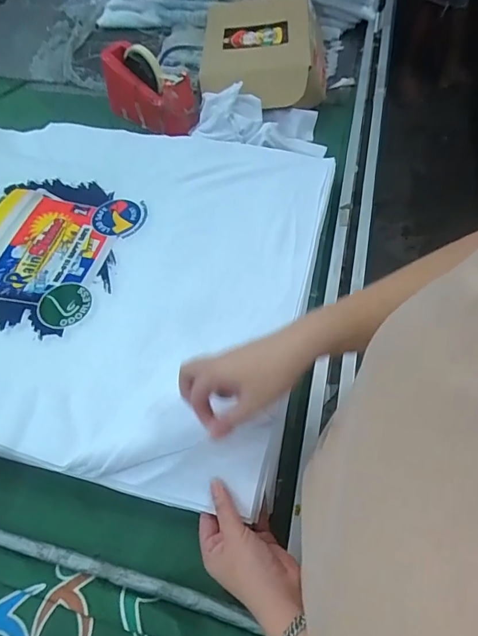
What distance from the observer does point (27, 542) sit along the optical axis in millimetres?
455

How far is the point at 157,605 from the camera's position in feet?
1.40

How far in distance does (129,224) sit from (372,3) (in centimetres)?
73.7

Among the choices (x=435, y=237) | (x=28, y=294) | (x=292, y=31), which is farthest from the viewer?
(x=435, y=237)

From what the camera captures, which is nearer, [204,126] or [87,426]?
[87,426]

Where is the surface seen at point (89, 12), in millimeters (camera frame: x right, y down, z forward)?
(-340, -697, 1016)

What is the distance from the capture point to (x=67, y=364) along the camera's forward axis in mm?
538

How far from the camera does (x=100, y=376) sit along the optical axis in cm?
53.3

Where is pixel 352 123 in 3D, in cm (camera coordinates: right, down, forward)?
(21.1, -36.3, 83.6)

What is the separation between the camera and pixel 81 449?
1.552 ft

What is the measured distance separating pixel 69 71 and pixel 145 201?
18.40 inches

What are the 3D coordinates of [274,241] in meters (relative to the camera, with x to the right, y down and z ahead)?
(0.053, -0.113, 0.661)

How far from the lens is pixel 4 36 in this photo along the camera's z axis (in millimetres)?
1013

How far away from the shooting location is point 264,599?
367mm

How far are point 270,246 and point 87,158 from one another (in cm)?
33.0

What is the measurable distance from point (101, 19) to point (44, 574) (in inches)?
43.46

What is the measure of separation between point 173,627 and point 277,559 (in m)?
0.12

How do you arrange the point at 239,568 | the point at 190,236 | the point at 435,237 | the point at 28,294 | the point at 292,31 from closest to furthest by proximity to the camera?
the point at 239,568 → the point at 28,294 → the point at 190,236 → the point at 292,31 → the point at 435,237

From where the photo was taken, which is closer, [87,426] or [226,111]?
[87,426]

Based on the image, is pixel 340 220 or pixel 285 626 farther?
pixel 340 220

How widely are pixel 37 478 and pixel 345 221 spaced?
55.3 cm

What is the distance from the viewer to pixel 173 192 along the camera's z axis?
0.69 metres

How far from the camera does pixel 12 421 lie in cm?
49.1
